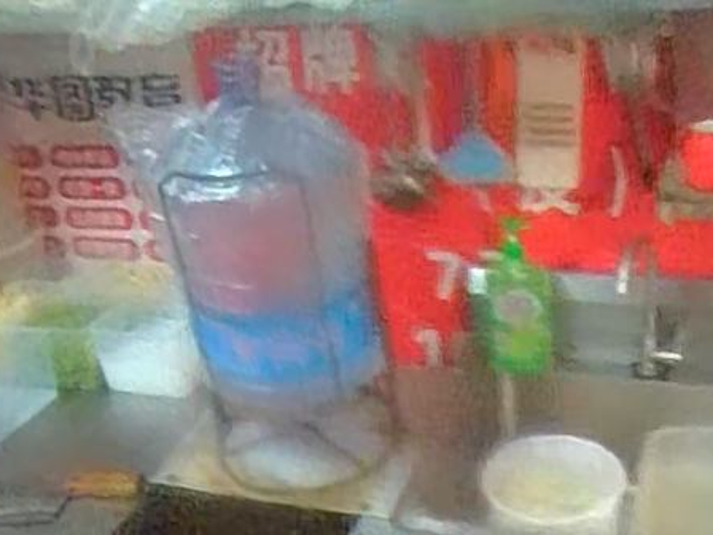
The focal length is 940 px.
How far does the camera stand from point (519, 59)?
1337 mm

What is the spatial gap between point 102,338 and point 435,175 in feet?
2.071

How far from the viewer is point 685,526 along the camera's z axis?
1.453 m

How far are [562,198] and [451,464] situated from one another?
0.467m

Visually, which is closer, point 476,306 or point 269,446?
point 269,446

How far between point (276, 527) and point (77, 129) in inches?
35.27

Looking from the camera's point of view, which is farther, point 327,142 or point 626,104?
point 626,104

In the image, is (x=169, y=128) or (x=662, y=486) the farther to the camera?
(x=662, y=486)

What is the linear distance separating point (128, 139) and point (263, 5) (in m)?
0.243

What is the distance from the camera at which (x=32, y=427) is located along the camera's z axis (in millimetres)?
1529

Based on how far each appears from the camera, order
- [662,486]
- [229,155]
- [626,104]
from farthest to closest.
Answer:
[662,486] → [626,104] → [229,155]

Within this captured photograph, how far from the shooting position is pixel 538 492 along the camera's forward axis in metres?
1.382

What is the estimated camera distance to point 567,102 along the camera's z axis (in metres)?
1.371

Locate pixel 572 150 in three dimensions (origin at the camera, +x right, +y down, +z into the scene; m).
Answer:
(0.335, -0.182, 1.451)

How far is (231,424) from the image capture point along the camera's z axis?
1491 millimetres

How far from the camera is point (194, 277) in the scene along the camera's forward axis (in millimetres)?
1181

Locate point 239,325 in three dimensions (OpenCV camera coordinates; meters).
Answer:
(-0.155, 0.077, 1.260)

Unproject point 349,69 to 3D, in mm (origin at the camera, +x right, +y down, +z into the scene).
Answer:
(-12, -329, 1567)

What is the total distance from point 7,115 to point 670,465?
4.602ft

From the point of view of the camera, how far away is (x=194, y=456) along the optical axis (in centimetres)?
141.3

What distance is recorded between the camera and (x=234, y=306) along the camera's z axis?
1.239 m

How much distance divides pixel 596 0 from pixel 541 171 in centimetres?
41.1

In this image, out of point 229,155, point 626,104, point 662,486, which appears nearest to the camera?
point 229,155
